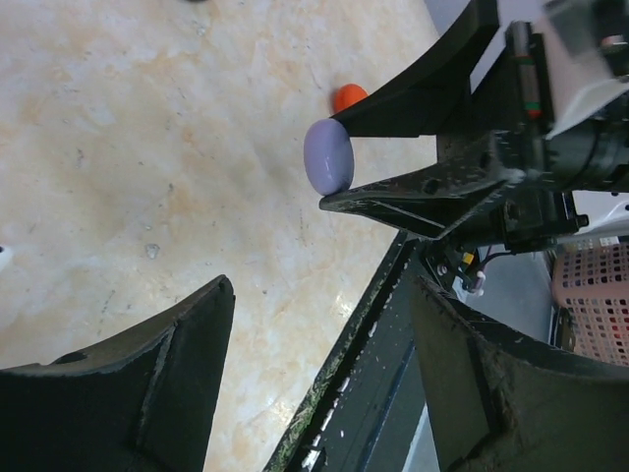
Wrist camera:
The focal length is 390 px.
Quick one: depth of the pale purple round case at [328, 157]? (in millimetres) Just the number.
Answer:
225
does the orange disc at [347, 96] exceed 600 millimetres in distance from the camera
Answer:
no
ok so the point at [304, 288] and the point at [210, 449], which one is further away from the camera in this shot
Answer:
point at [304, 288]
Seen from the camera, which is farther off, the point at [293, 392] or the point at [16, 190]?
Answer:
point at [293, 392]
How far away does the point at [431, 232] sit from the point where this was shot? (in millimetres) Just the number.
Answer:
243
